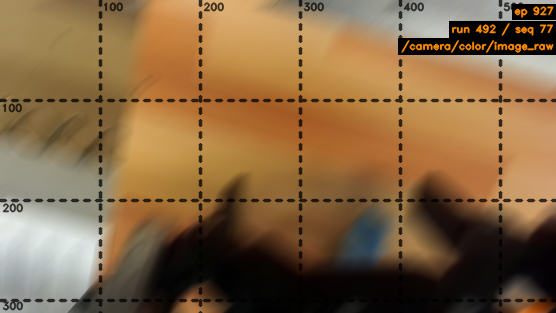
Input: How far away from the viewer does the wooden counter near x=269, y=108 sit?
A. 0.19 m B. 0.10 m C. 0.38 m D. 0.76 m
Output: A
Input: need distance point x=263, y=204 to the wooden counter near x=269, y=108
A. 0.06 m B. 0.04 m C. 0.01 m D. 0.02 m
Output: A
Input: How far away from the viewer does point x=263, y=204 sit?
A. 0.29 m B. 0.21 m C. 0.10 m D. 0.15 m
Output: B
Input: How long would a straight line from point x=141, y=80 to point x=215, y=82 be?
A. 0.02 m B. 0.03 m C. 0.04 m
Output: C
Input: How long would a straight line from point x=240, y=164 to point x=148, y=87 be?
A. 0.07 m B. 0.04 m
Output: A
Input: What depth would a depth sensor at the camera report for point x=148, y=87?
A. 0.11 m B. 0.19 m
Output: B
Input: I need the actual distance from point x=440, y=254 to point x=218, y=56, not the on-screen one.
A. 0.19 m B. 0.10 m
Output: A
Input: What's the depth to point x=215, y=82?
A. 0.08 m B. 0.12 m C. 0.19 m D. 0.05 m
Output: C
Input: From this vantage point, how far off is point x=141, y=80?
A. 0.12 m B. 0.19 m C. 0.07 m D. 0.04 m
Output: B
